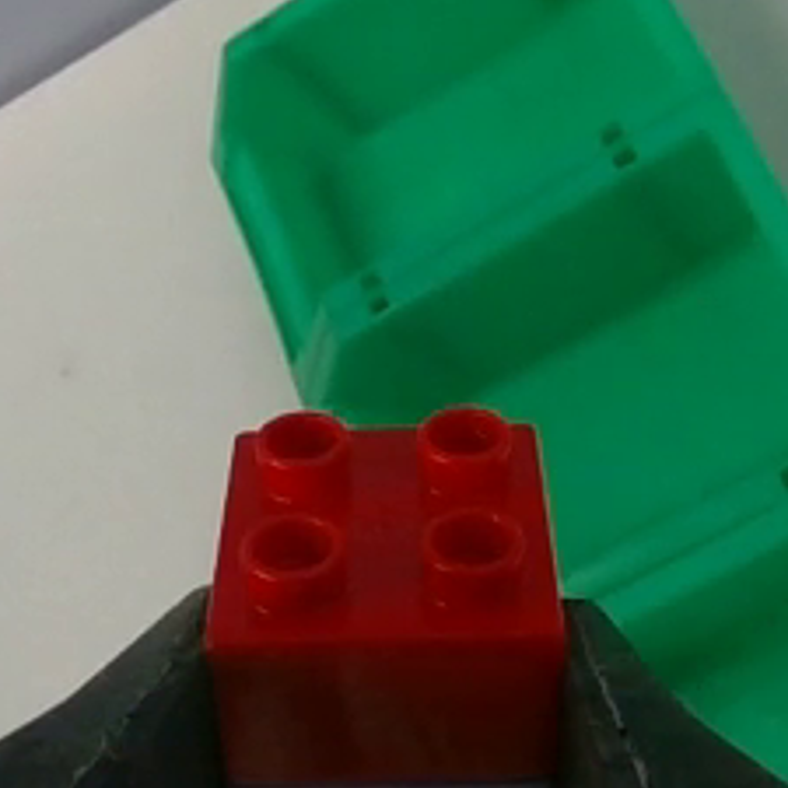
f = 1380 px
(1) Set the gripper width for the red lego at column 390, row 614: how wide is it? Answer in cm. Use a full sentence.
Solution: The width across the red lego at column 390, row 614 works out to 3.3cm.
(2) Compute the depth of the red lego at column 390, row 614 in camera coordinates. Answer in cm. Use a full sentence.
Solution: The camera's distance to the red lego at column 390, row 614 comes out to 12.6cm.
